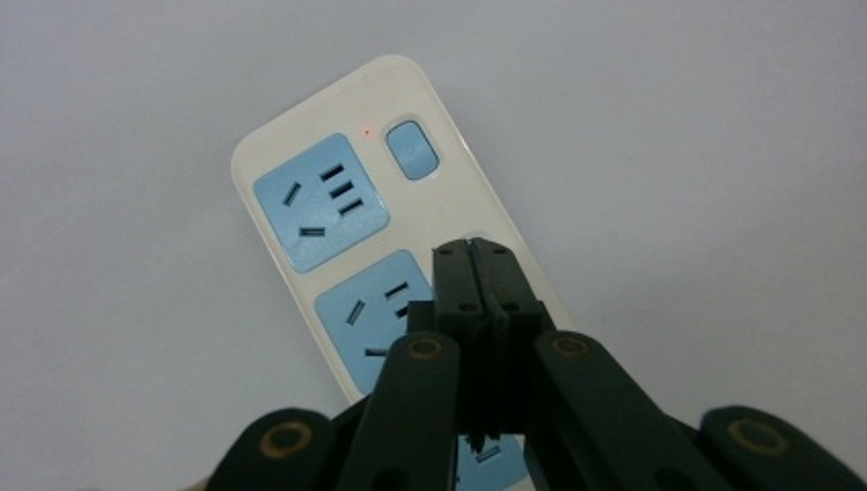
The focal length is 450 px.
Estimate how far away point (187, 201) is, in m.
0.173
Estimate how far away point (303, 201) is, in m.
0.139
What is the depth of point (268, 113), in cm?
17.2
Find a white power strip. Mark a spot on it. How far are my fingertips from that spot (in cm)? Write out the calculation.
Where the fingertips would meet: at (471, 275), depth ≈ 11.4 cm
White power strip: at (362, 185), depth ≈ 13.8 cm
Ahead = object depth - fingertip depth = 13.8 - 11.4 = 2.4 cm
Right of the fingertips ≈ -3.1 cm
Down from the fingertips ≈ -2.6 cm
Straight-line distance = √(ahead² + right² + down²) = √(2.4² + (-3.1)² + (-2.6)²) = 4.7 cm
